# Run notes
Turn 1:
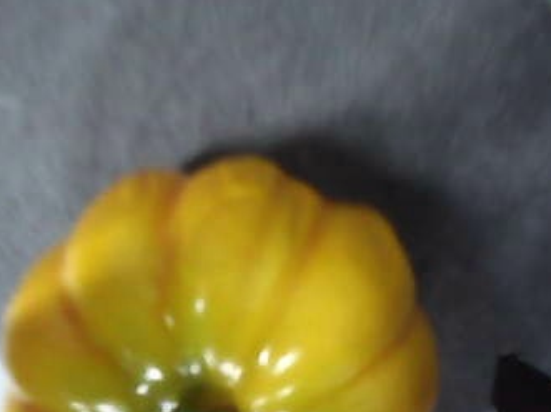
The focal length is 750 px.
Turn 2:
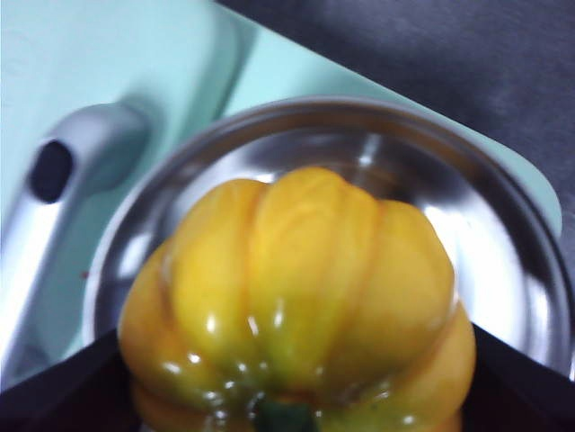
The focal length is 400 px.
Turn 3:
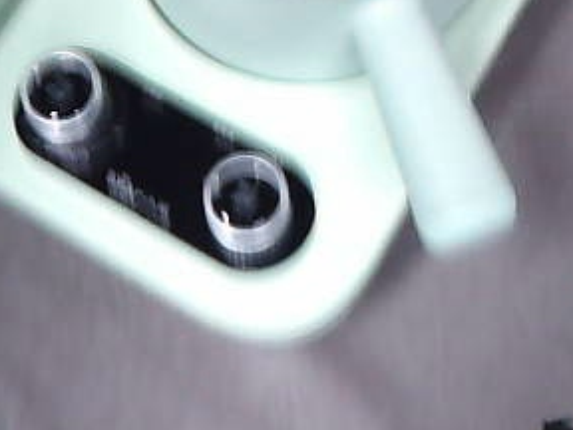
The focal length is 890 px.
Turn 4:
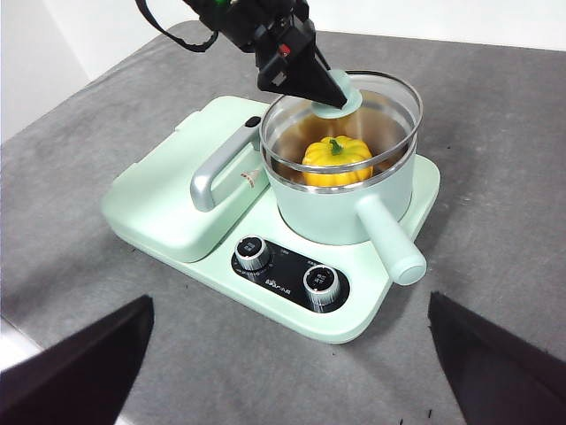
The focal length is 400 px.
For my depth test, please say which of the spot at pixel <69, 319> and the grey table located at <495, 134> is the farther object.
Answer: grey table located at <495, 134>
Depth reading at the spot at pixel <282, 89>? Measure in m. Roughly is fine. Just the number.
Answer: 0.37
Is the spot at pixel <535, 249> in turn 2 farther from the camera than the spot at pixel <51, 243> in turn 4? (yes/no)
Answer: No
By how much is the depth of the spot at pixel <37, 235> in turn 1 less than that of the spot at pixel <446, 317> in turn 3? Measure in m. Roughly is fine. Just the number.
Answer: 0.22
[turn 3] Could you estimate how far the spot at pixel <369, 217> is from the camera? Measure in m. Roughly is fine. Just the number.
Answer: 0.35
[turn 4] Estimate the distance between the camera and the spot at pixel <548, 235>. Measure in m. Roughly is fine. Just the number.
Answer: 0.44
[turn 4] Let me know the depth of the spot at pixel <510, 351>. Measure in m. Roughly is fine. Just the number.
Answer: 0.08
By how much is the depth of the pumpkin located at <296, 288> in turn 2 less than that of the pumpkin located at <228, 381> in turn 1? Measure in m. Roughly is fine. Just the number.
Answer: 0.05
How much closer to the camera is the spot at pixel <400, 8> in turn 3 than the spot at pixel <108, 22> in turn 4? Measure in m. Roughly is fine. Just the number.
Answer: 0.95
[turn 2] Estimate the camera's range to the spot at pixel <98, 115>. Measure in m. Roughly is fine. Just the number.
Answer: 0.16
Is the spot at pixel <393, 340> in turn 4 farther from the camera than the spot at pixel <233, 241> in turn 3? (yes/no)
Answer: Yes
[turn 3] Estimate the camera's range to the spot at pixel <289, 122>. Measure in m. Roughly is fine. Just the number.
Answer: 0.36
